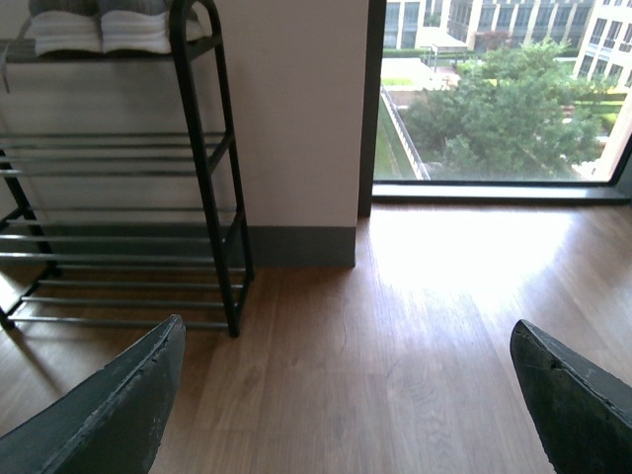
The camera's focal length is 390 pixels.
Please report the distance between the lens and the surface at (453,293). Depth: 88.6 cm.
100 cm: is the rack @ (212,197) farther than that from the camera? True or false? False.
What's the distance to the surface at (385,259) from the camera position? I'd say 99.4 cm.
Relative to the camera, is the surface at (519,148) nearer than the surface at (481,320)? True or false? False.
